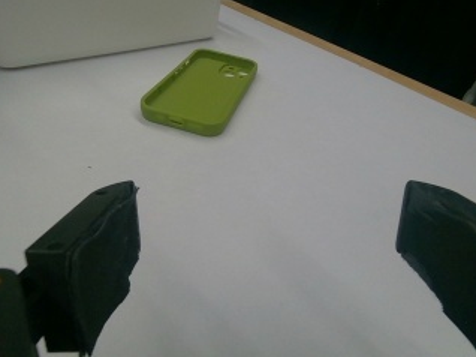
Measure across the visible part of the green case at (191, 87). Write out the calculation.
True span ≈ 7.9 cm
Endpoints: (162, 79), (240, 101)
Span in pixels = √((240 - 162)² + (101 - 79)²) = 81 px
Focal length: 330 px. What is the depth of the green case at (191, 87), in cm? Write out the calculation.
Distance from the camera = focal length · true span / span in pixels = 330 · 7.9 / 81 = 32.2 cm
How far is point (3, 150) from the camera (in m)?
0.225
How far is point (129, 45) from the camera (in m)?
0.368
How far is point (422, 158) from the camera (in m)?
0.297
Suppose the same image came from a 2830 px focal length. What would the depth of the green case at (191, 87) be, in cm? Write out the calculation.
Distance from the camera = focal length · true span / span in pixels = 2830 · 7.9 / 81 = 276.0 cm
